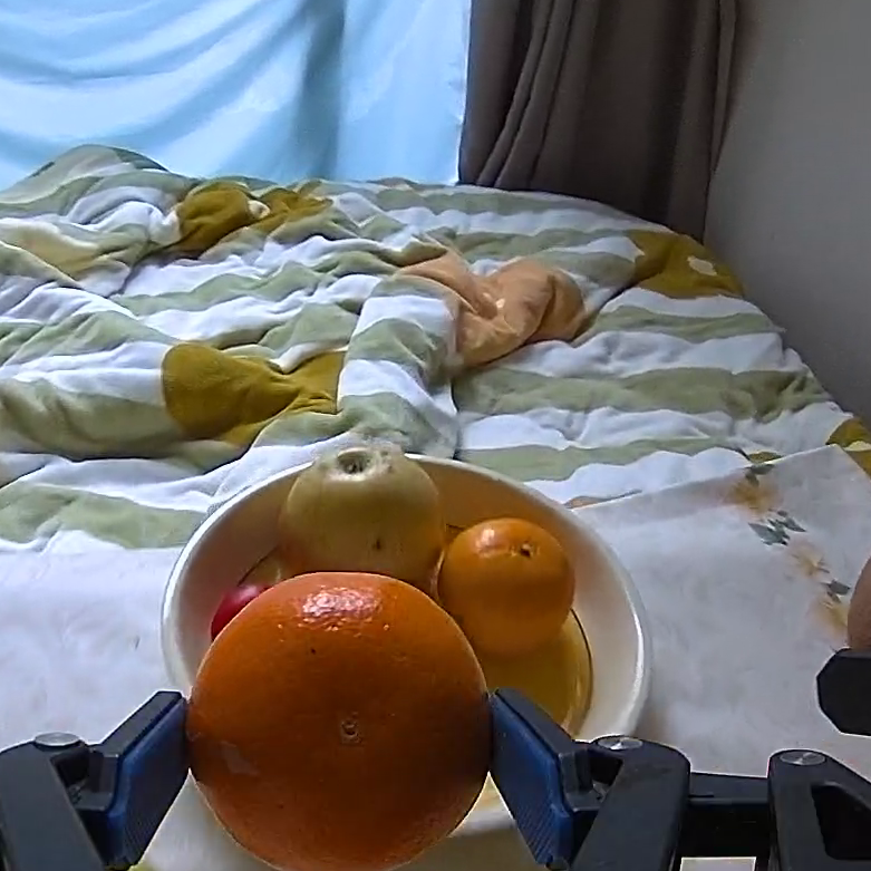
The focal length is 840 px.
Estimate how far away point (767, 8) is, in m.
0.996
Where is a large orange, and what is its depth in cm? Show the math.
Location: (336, 728)
Edges: (187, 726), (489, 726)
Size in pixels = 489 − 187 = 302 px
Real size ≈ 4.9 cm
Distance = focal length × real size ÷ size in pixels = 840 × 4.9 ÷ 302 = 13.6 cm
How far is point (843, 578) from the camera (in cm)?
39.4
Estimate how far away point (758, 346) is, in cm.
89.0
